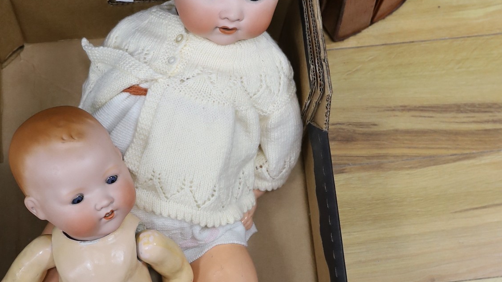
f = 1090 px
Is it the case that the spot at pixel (x=386, y=188) is closer to the camera than the white knitted cardigan? True or false?
false
How much greater is the camera distance to the spot at pixel (x=68, y=16) than to the spot at pixel (x=204, y=14)? (Unit: cm)
21.0 centimeters
Q: distance between the white knitted cardigan located at (x=200, y=116) and the cardboard box located at (x=289, y=259)? (Unit: cm)
20.7 centimeters
